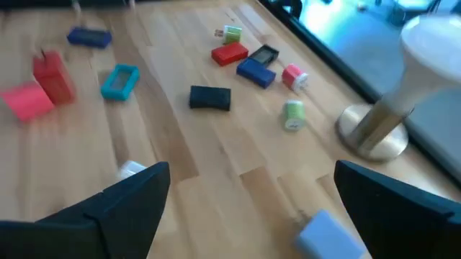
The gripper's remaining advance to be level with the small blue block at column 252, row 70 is 31.6 centimeters.
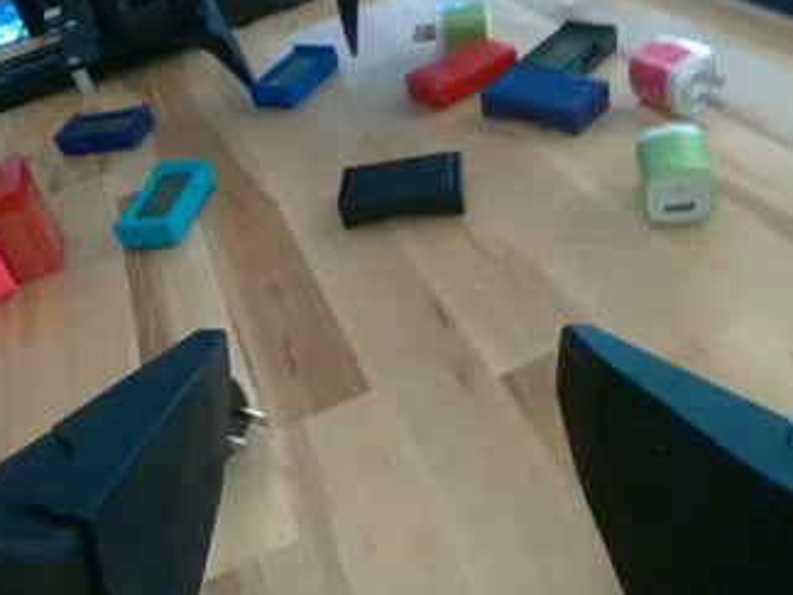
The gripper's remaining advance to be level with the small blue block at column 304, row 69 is 44.6 centimeters.
